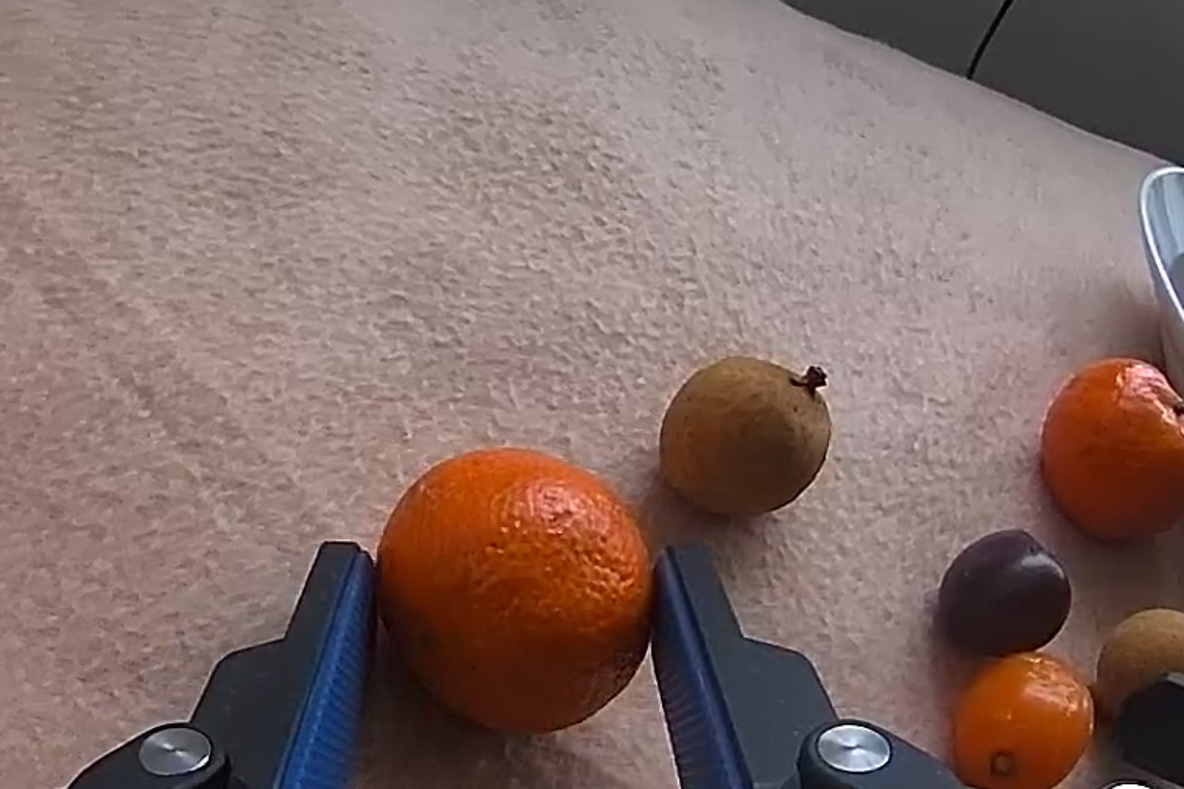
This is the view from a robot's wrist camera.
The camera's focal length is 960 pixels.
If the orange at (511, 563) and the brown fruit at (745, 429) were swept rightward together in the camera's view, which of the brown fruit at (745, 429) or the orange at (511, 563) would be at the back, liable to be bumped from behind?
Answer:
The orange
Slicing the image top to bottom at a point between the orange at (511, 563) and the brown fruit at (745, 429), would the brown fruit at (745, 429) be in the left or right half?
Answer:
Right
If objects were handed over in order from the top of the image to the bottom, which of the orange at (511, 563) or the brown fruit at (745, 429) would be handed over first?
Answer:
The brown fruit
